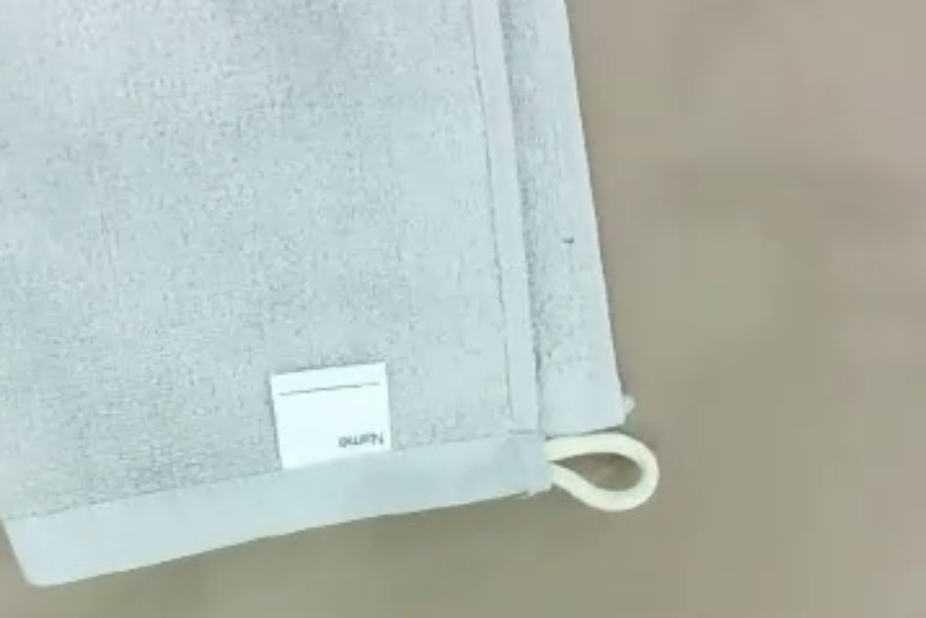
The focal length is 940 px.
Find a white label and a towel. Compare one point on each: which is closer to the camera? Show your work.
White label: at (334, 407), depth ≈ 25.8 cm
Towel: at (215, 55), depth ≈ 22.5 cm
Depths: 22.5 < 25.8
Answer: towel
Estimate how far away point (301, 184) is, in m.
0.24
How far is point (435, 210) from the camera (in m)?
0.24
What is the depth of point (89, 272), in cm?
24.2
